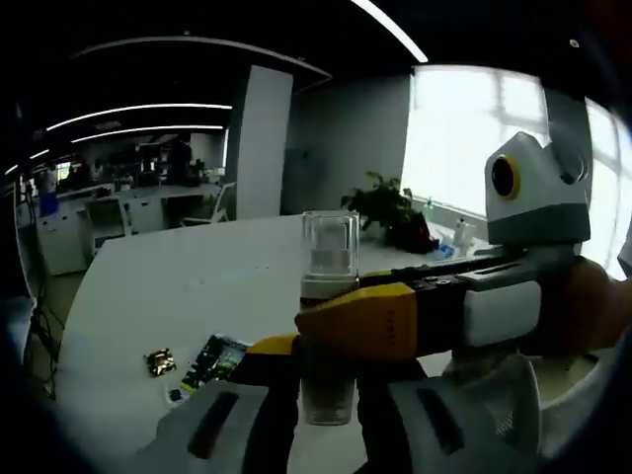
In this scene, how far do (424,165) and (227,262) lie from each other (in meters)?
2.34

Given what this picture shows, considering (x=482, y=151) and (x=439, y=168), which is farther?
(x=439, y=168)

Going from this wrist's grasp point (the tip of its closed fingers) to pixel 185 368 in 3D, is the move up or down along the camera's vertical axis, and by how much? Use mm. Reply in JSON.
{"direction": "down", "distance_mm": 193}

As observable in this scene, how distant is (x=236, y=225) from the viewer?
108.5 centimetres

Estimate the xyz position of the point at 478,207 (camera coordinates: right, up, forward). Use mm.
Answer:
(1720, 312, 1778)

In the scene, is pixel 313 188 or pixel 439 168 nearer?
pixel 439 168

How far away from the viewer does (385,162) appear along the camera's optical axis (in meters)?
2.50

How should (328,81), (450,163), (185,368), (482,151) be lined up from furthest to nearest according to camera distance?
1. (328,81)
2. (450,163)
3. (482,151)
4. (185,368)

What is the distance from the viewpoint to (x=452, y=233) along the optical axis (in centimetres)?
149.2

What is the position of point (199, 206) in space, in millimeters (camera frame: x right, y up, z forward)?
(-1980, 489, 3018)

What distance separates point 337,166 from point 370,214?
2254 mm

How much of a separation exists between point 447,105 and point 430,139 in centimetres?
52.3

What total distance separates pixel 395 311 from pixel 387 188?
1.03 meters

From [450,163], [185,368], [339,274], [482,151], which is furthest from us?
[450,163]

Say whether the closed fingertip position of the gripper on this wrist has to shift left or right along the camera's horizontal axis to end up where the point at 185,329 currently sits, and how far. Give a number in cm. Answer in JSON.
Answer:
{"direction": "left", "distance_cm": 29.7}

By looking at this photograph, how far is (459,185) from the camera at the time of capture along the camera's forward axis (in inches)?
74.55

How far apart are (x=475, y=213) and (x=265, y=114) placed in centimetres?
298.4

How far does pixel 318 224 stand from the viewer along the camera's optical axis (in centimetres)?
8.9

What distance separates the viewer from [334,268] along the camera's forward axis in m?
0.09

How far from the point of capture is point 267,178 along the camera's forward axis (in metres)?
2.93

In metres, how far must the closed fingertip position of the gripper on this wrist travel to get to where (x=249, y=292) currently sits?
0.47

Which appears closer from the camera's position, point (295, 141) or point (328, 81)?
point (328, 81)

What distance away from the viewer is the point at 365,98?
2.48 metres

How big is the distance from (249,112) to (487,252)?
120.21 inches

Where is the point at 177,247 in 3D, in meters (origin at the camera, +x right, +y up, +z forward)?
(-0.599, -0.045, 0.728)

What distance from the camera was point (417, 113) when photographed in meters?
2.04

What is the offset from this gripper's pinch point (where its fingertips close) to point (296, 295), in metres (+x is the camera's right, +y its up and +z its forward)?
(-0.062, -0.113, 0.435)
